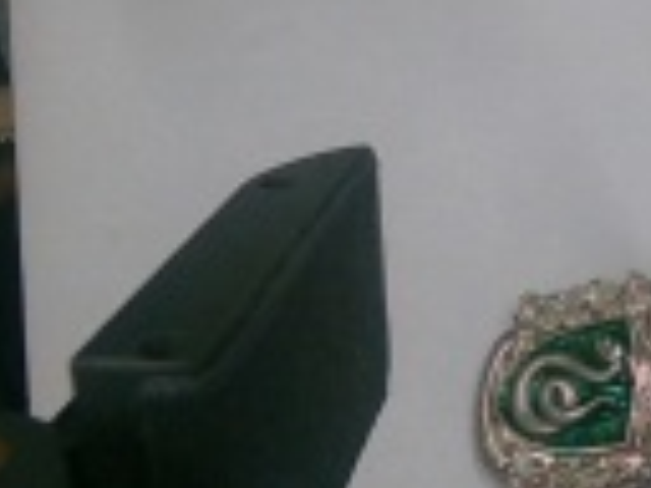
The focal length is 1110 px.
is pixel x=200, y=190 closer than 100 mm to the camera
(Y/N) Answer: N
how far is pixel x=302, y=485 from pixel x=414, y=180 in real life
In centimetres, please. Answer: around 11.6 cm
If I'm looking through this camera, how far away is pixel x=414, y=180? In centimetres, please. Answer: around 19.6 cm
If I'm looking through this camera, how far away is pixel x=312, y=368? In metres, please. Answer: around 0.085 m
